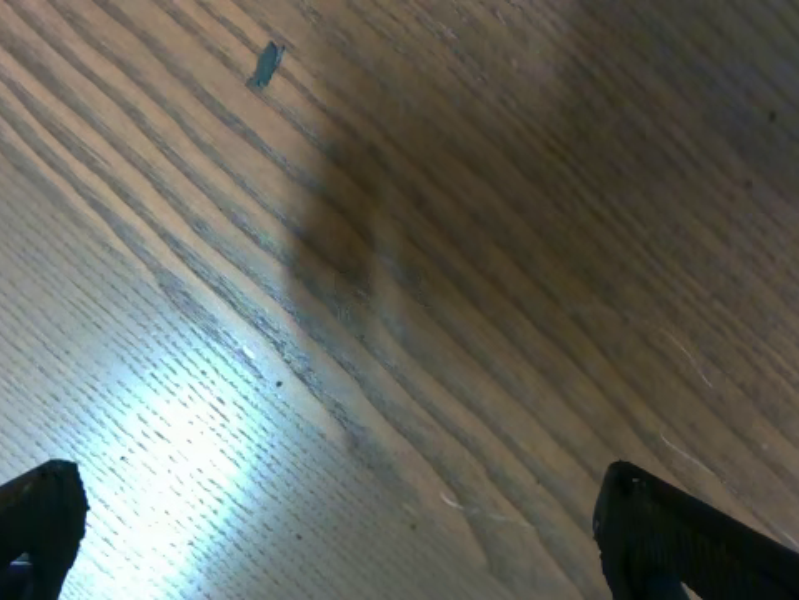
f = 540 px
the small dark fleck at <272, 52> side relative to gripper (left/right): left
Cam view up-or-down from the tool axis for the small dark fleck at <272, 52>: up
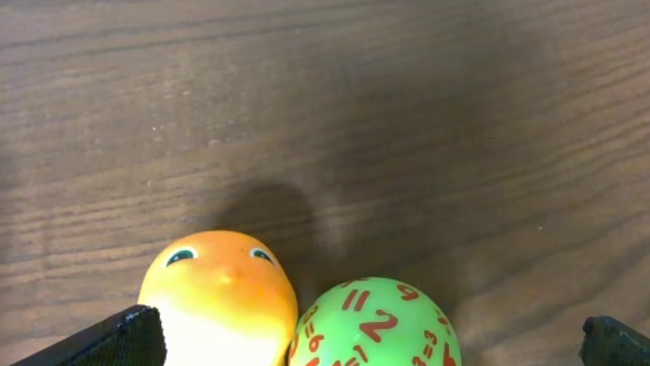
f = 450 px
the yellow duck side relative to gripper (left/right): left
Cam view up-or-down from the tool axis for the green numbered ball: down
